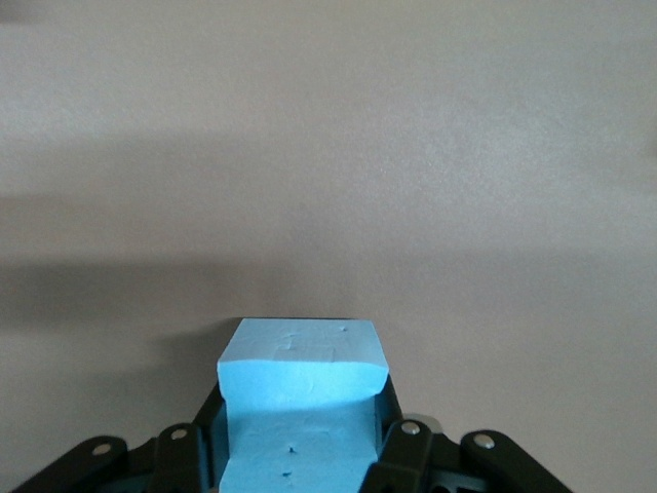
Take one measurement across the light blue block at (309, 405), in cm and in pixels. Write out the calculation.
Real size ≈ 5.0 cm
Endpoints: (226, 405), (374, 405)
Apparent size = 374 − 226 = 148 px
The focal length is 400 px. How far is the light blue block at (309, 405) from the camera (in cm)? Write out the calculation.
Distance = focal length × real size / apparent size = 400 × 5.0 / 148 = 13.5 cm
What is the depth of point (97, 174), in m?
0.191
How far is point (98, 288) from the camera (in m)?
0.193
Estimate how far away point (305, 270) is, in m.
0.200
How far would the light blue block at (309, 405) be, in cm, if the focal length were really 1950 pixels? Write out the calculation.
Distance = focal length × real size / apparent size = 1950 × 5.0 / 148 = 65.9 cm
